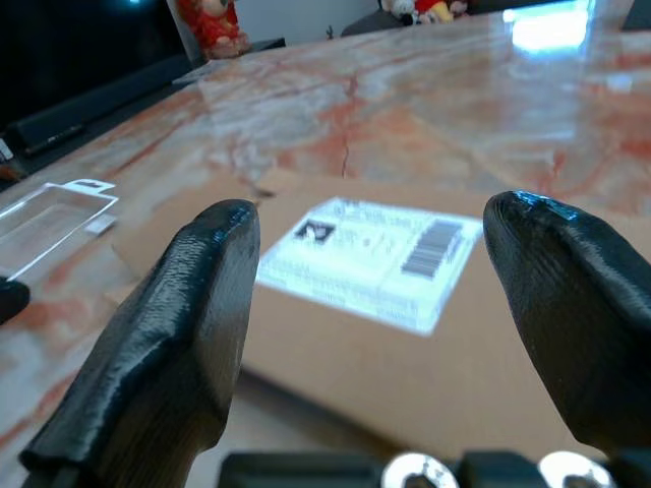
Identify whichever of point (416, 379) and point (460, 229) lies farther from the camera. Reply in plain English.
Seen from the camera, of point (416, 379) and point (460, 229) the further one is point (460, 229).
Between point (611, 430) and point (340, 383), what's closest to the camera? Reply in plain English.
Weighing point (611, 430) against point (340, 383) for camera distance, the nearer is point (611, 430).
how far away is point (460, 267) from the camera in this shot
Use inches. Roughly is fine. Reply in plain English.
In this image, the depth of point (460, 267) is roughly 7 inches.
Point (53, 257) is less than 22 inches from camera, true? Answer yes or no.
Yes
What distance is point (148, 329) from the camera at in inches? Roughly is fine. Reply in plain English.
Along the camera's viewing axis, point (148, 329) is 2 inches out.
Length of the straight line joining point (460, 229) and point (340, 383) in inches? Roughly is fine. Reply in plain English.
distance from point (460, 229) to point (340, 383) is roughly 4 inches
